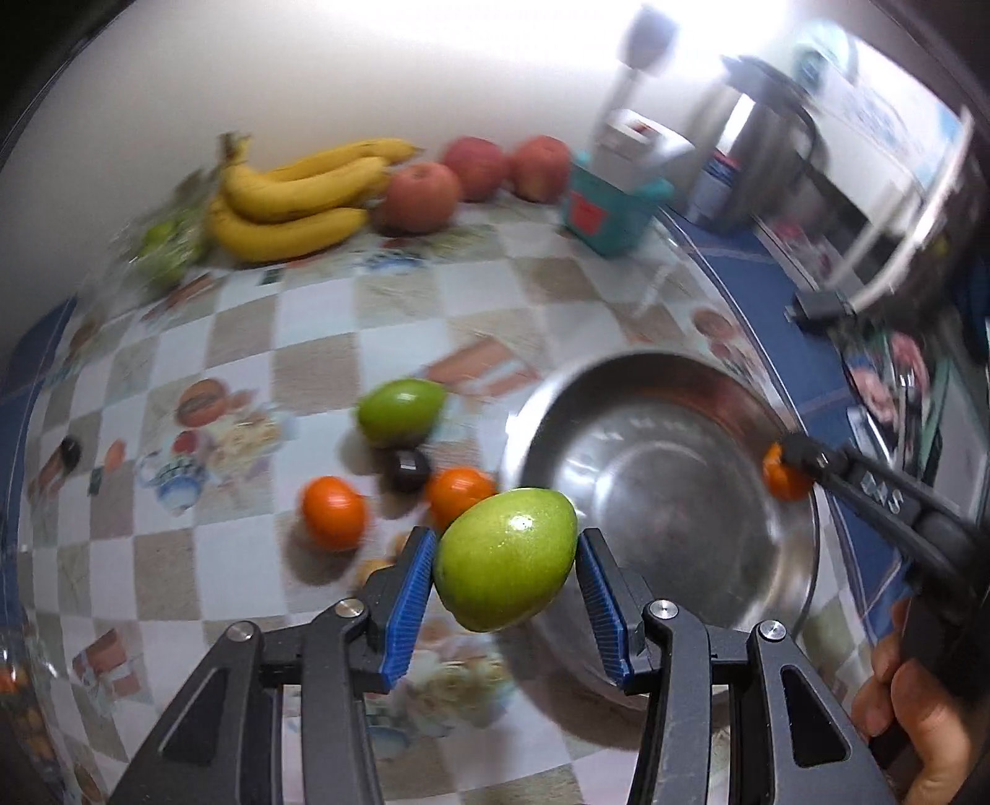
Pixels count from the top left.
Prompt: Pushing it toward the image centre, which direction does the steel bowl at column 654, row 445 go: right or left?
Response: left

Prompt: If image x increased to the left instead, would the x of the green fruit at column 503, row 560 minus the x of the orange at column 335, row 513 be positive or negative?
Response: negative

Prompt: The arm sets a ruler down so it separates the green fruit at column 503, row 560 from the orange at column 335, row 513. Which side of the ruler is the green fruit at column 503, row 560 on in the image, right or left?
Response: right

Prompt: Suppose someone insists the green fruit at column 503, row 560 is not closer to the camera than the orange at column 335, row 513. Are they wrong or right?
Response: wrong

